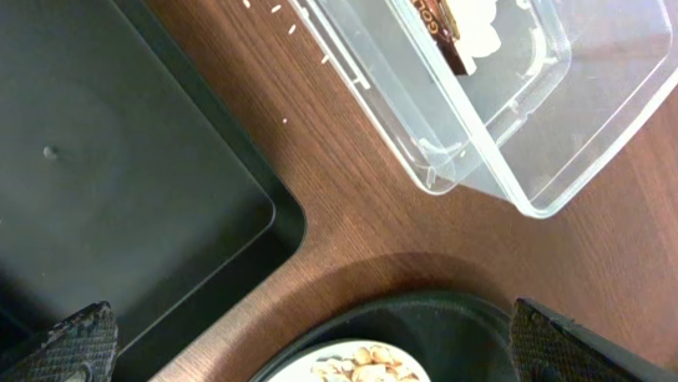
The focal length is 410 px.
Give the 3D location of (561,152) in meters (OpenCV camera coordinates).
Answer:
(0.148, -0.026, 0.276)

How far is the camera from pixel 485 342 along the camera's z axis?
1.289 ft

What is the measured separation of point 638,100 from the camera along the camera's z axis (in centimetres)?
27.9

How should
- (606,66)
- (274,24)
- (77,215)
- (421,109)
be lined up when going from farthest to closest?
(606,66), (421,109), (274,24), (77,215)

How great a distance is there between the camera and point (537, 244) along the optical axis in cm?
40.6

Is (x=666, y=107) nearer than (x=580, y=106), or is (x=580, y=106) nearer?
(x=580, y=106)

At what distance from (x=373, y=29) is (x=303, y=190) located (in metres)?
0.12

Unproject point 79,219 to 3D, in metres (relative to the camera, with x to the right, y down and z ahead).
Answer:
(-0.159, 0.017, 0.238)

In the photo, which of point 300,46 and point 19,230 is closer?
point 19,230

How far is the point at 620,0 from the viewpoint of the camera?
29.7cm

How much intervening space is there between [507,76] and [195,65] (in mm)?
256

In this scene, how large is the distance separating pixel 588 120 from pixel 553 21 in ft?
0.36

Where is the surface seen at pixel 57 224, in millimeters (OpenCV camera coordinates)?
(-169, 20, 234)

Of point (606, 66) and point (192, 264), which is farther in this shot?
point (606, 66)

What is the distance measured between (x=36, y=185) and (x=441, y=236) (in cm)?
29.8

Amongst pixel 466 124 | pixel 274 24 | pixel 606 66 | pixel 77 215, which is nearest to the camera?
pixel 466 124

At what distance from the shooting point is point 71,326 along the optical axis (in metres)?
0.08

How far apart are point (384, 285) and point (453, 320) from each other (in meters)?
0.08

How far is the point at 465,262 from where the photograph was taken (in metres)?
0.37

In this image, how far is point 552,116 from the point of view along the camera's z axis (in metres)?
0.32

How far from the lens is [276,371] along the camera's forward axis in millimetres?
291

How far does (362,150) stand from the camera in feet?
1.02

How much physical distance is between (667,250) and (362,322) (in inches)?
15.93
